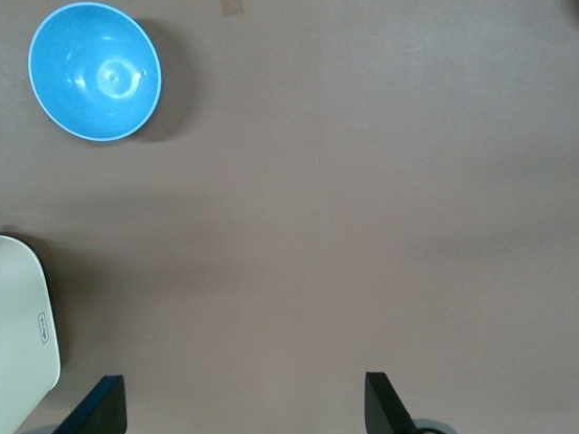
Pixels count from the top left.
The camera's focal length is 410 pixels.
How far forward must the end effector still travel before its fingertips draw level with the blue bowl at (94, 66), in centimeters?
30.8 centimeters
How far to the side of the end effector does the blue bowl at (94, 66) lie, in centimeters?
left 19.1 centimeters
